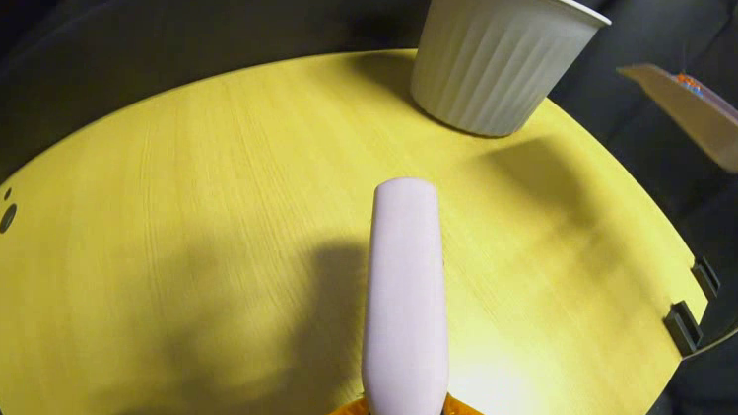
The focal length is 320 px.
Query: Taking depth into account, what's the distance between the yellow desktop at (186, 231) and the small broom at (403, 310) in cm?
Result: roughly 23.0 cm
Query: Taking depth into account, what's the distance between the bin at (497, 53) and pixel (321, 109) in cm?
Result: roughly 22.9 cm
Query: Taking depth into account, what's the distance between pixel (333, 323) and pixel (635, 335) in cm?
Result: roughly 35.9 cm
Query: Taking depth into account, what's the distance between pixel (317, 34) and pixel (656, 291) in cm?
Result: roughly 70.0 cm
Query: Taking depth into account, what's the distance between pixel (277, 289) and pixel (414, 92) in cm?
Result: roughly 35.8 cm
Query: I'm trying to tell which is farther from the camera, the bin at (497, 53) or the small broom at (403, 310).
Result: the bin
